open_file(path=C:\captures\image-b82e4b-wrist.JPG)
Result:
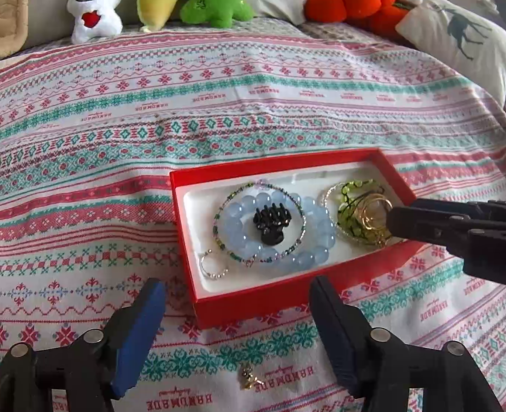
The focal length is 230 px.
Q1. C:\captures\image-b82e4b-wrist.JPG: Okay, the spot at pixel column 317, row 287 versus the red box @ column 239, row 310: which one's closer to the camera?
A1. That would be the spot at pixel column 317, row 287.

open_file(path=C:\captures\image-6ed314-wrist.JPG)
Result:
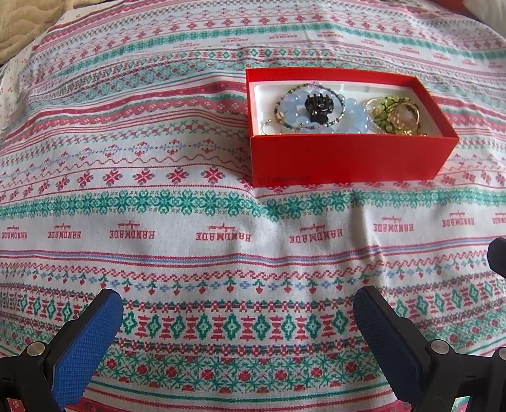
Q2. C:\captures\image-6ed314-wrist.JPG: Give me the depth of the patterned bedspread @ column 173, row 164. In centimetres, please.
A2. Roughly 22.3 centimetres.

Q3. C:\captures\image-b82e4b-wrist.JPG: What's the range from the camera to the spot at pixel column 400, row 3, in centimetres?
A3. Approximately 69.3 centimetres.

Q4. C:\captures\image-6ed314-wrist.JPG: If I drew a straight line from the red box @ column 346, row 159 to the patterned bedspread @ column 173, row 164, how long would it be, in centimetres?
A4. I'd say 14.2 centimetres.

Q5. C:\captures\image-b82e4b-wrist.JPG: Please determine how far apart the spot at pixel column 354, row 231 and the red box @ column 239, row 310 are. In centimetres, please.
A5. I'd say 10.0 centimetres.

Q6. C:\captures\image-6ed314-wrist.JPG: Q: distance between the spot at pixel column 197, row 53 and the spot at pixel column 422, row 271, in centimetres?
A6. Straight line: 34.8 centimetres.

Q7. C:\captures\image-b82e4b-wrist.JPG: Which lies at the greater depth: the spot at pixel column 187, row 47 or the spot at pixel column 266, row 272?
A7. The spot at pixel column 187, row 47 is the more distant one.

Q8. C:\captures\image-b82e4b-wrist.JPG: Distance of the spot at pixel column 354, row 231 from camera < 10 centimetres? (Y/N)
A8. N

